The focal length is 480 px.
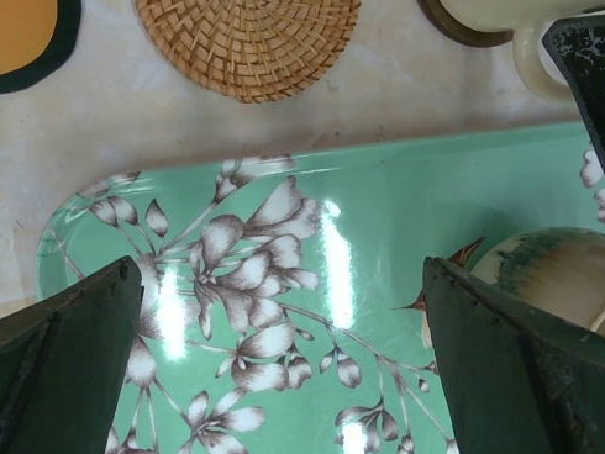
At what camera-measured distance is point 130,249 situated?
0.736ft

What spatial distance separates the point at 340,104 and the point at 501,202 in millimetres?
117

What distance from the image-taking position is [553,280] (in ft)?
0.735

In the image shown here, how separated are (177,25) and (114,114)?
0.049 metres

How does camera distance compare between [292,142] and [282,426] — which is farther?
[282,426]

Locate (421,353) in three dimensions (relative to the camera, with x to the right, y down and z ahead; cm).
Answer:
(7.0, 7.5, 29.2)

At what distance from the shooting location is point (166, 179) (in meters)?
0.214

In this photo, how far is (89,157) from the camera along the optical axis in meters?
0.212

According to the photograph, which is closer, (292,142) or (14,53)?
(14,53)

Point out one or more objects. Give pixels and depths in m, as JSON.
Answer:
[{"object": "tray", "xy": [372, 196], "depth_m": 0.260}]

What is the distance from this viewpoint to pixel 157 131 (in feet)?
0.721

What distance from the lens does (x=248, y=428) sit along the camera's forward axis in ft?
0.871

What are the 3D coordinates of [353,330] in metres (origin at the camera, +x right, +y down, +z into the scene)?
(0.028, 0.057, 0.273)

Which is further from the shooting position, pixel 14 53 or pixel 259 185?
pixel 259 185

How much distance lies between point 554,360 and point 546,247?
17.9 cm

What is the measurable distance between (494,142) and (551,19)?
0.239 ft

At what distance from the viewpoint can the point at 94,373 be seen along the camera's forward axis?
4.40 inches

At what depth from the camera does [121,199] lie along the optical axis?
0.714ft
